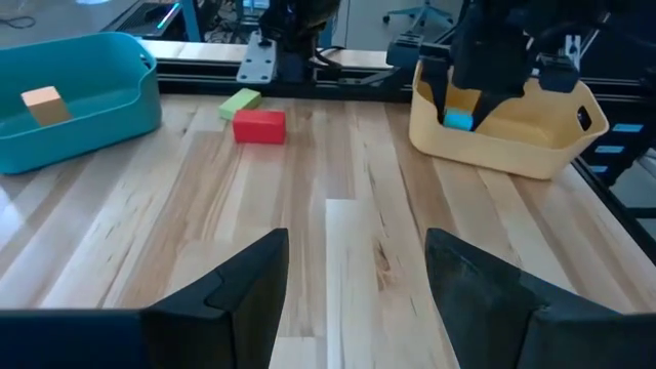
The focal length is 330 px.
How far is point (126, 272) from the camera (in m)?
0.28
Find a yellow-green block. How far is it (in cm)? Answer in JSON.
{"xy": [247, 98], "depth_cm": 45.9}
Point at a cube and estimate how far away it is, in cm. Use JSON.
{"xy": [46, 106], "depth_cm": 34.6}
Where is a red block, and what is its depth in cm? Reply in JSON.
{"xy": [258, 124], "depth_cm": 39.7}
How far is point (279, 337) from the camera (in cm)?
25.0
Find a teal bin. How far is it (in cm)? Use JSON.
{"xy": [92, 66], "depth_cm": 43.3}
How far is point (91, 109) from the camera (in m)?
0.44
